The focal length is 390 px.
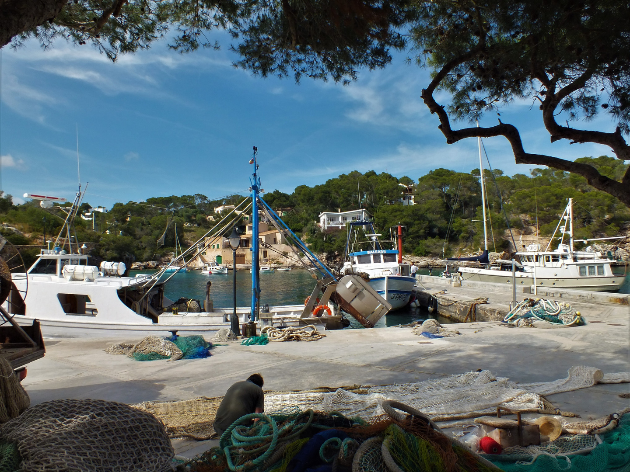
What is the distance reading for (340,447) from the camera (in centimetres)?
250

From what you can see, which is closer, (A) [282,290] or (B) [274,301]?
(B) [274,301]

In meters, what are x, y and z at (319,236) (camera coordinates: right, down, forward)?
(0.74, 0.04, 68.88)

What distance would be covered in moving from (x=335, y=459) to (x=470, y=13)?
532cm

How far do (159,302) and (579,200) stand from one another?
5030 centimetres

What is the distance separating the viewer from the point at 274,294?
34406 millimetres

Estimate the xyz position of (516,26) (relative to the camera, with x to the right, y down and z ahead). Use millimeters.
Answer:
(2438, -2544, 4691)

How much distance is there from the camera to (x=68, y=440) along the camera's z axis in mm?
2186

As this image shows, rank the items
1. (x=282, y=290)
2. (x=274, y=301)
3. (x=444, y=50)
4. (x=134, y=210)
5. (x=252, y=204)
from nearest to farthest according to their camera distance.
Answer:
(x=444, y=50) → (x=252, y=204) → (x=274, y=301) → (x=282, y=290) → (x=134, y=210)

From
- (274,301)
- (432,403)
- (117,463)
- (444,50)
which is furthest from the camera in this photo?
(274,301)

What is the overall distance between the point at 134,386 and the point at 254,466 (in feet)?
12.5

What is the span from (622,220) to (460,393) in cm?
5594

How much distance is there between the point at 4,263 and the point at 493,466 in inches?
202

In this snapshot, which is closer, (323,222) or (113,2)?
(113,2)

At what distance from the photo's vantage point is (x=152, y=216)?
77.0 metres

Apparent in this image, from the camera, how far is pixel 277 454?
2.57 metres

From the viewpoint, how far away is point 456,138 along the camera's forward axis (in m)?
4.77

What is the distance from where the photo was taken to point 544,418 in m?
3.52

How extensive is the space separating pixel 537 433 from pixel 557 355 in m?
4.24

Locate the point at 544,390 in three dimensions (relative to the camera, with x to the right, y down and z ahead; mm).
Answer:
(2853, 1917, 4820)

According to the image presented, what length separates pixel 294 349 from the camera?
8016 millimetres

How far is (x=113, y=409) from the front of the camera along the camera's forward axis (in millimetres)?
2506

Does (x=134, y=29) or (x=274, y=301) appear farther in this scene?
(x=274, y=301)
